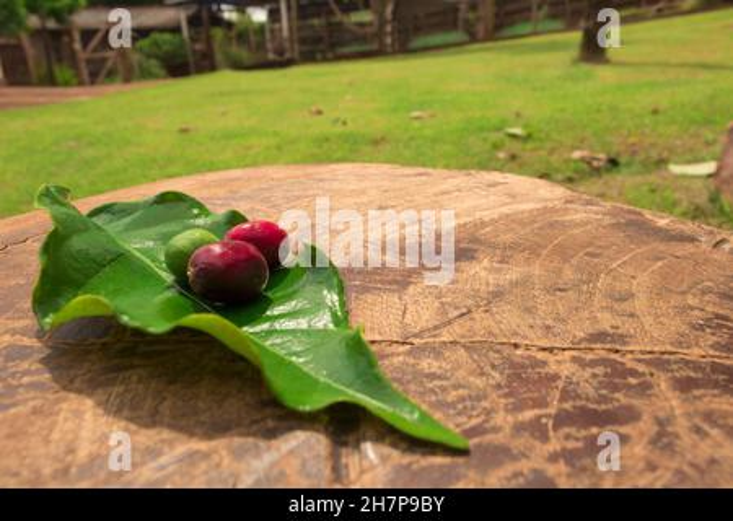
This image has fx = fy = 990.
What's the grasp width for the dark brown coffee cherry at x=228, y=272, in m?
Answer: 0.012m
